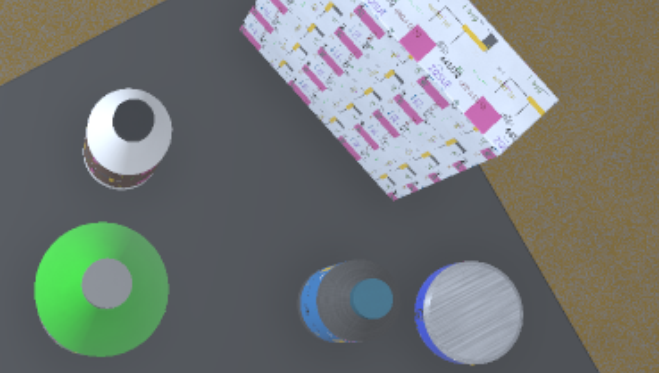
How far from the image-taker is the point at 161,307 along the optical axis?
881 mm

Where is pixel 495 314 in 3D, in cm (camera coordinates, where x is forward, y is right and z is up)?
(113.9, 13.6, -10.6)

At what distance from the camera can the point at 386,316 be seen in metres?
1.041

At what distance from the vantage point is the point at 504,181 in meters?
2.039

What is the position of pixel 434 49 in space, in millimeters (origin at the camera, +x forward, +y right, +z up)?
(895, 69, 90)

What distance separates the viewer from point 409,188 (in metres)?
1.104

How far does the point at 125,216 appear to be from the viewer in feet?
3.675

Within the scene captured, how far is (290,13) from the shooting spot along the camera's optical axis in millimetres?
1022

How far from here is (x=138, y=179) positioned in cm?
106.7

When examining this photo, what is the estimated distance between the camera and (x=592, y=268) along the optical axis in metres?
2.050

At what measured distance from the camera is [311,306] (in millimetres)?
1081
